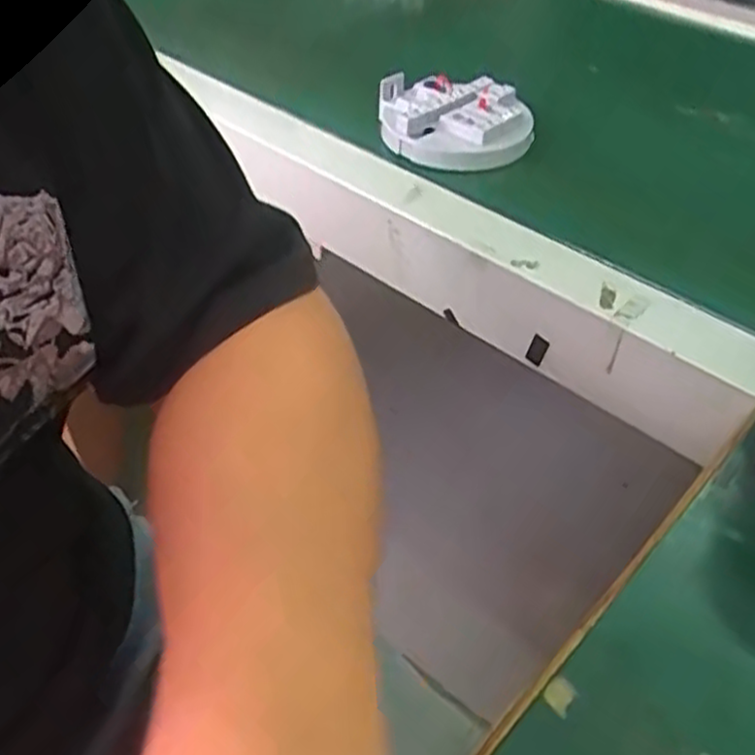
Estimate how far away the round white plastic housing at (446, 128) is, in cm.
52.1
